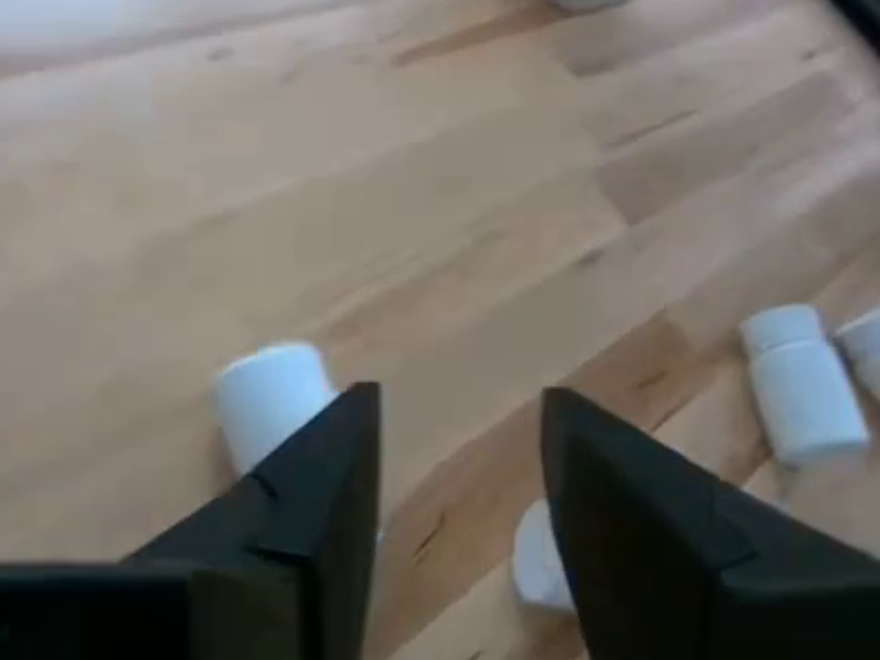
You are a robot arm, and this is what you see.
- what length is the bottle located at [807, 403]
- The actual length of the bottle located at [807, 403] is close to 0.072 meters.
